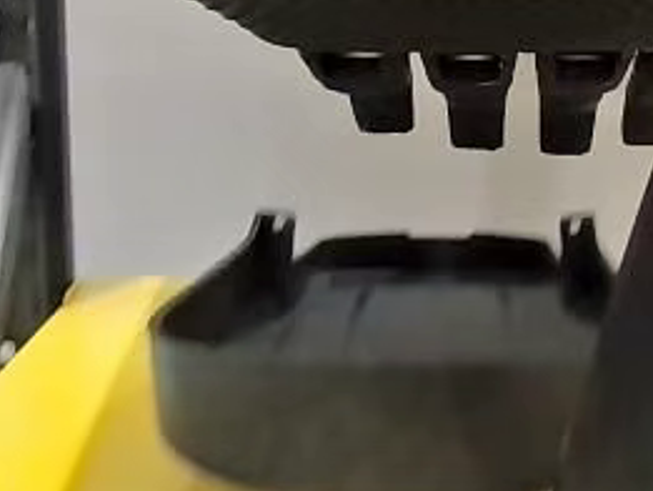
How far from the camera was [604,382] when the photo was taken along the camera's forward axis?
0.075m

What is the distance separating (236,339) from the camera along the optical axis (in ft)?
0.616

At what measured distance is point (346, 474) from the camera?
15.6cm

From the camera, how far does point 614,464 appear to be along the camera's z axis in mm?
74

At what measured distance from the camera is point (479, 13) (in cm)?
8.1

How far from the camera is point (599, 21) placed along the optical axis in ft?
0.247

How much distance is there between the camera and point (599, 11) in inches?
2.88

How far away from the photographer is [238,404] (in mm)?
170
